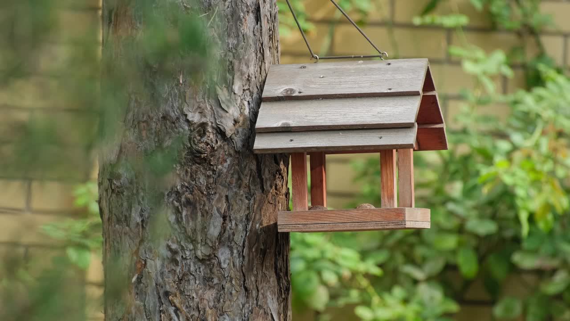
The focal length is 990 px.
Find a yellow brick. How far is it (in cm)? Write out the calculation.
Location: (382, 39)
Edges: (335, 39), (445, 44)
Span in the image = √((445 − 335)² + (44 − 39)²) = 110 px
Physical span ≈ 28.4 cm
Distance = focal length × physical span / span in the image = 990 × 28.4 / 110 = 255.6 cm
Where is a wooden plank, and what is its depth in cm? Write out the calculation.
Location: (345, 79)
Edges: (266, 84), (425, 73)
Span in the image = √((425 − 266)² + (84 − 73)²) = 159 px
Physical span ≈ 23.2 cm
Distance = focal length × physical span / span in the image = 990 × 23.2 / 159 = 144.5 cm
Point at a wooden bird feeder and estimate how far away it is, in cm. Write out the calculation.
Location: (351, 127)
Edges: (255, 131), (445, 139)
Span in the image = √((445 − 255)² + (139 − 131)²) = 190 px
Physical span ≈ 27.1 cm
Distance = focal length × physical span / span in the image = 990 × 27.1 / 190 = 141.2 cm
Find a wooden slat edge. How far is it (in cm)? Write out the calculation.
Location: (335, 140)
Edges: (254, 144), (415, 137)
Span in the image = √((415 − 254)² + (144 − 137)²) = 161 px
Physical span ≈ 22.5 cm
Distance = focal length × physical span / span in the image = 990 × 22.5 / 161 = 138.4 cm
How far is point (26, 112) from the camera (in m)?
0.848
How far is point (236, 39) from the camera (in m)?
1.416
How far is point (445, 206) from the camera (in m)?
2.398
